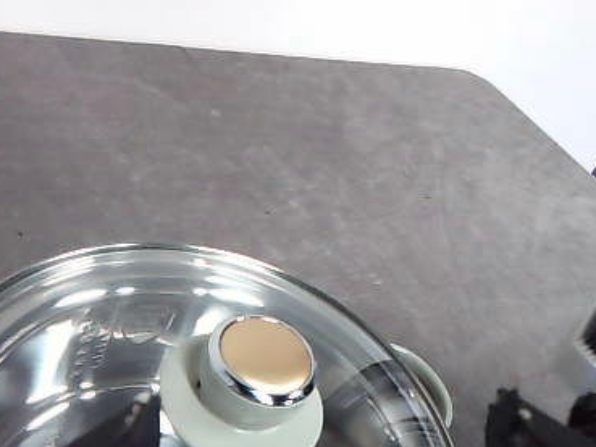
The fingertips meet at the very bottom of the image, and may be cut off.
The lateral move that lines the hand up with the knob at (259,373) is twenty-seven millimetres to the left.
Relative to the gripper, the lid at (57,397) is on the left.
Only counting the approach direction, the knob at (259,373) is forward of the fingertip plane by one hundred forty millimetres.
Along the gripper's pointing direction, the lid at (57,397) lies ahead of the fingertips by one hundred ninety-two millimetres.
